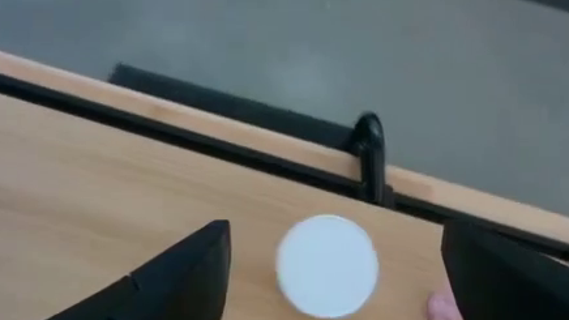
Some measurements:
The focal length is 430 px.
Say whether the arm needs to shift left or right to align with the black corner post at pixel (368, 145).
Right

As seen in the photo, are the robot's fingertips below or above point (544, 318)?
Above

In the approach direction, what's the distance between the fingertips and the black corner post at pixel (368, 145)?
About 18.5cm

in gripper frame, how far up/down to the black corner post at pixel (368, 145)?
Down: 3.1cm

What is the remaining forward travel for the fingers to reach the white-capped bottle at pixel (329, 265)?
About 6.5cm

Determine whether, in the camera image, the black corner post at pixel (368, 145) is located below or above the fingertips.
Above

